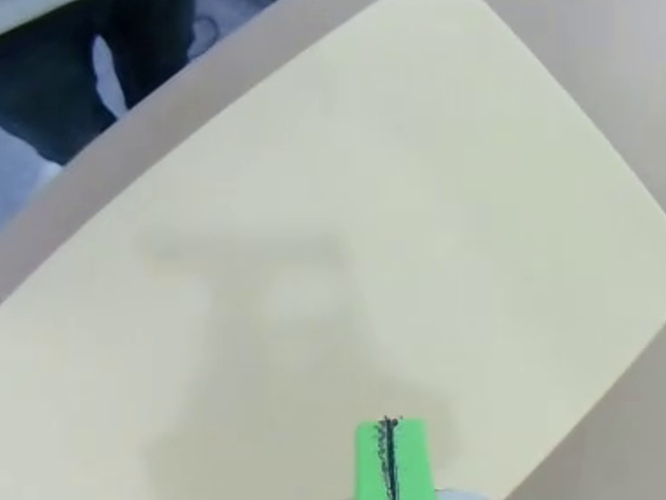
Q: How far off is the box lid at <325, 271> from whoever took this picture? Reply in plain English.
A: Roughly 0.273 m.
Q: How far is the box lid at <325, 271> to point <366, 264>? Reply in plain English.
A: It comes to 0.018 m.
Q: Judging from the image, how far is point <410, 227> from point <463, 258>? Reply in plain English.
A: It's about 0.028 m.
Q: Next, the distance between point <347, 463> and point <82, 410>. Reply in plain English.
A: Approximately 0.115 m.
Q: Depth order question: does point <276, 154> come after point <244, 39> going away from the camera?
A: No
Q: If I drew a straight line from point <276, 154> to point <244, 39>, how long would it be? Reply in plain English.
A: It comes to 0.170 m.
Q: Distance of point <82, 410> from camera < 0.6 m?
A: Yes
